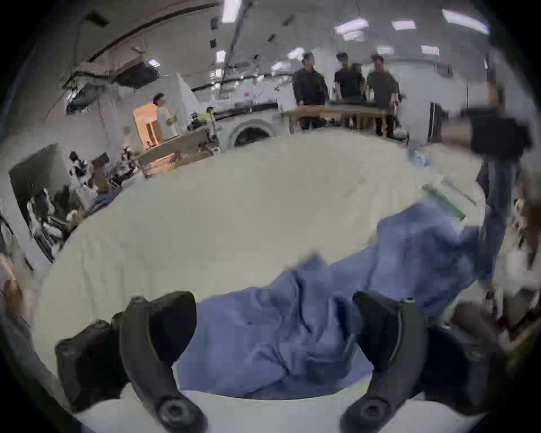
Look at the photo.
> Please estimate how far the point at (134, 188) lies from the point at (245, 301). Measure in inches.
41.2 in
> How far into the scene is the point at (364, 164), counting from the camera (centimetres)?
47.3 cm
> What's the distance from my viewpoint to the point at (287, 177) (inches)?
17.6 in
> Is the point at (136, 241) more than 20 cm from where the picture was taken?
yes
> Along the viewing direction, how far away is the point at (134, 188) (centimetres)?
75.9 cm
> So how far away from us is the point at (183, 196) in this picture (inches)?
18.1 in
